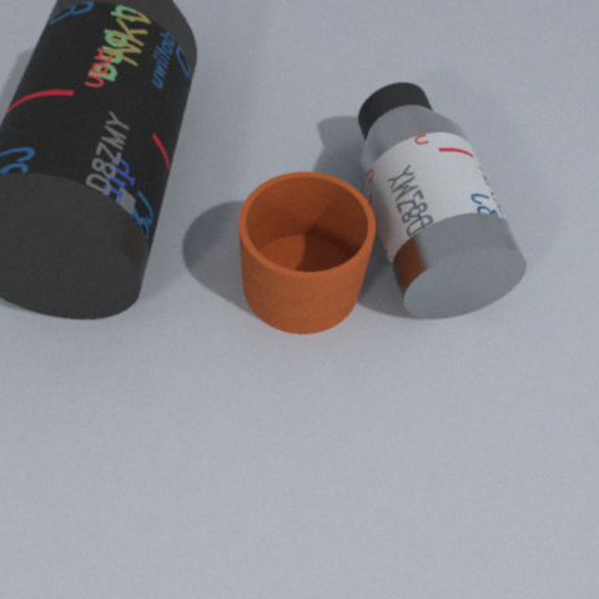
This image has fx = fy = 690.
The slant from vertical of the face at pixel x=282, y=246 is 89°.
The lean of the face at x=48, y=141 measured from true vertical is 90°.
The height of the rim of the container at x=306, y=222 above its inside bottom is 1.3 in.
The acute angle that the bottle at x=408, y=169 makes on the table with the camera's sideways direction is 78°.
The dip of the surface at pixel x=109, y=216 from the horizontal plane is 47°.
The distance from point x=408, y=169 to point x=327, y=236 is 1.7 in.
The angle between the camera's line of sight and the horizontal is 57°.
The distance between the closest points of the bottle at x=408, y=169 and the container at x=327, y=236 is 0.3 in.
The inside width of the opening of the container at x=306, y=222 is 1.7 in.
